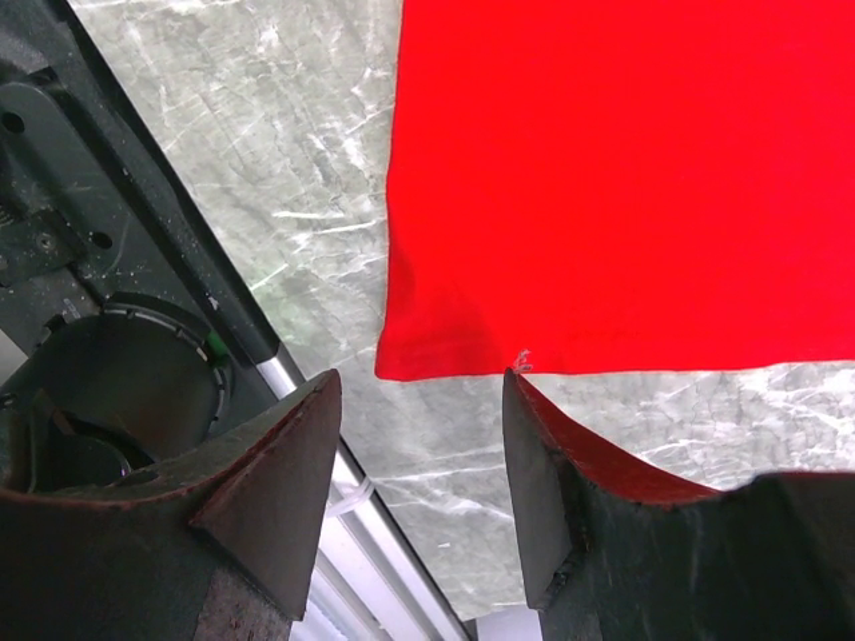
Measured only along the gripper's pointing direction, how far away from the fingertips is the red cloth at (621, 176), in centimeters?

Roughly 7.7 centimeters.

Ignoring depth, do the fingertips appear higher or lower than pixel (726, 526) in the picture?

Higher.

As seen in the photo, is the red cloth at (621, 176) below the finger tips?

No.

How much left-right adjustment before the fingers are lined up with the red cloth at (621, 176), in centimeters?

7.0 centimeters to the right.

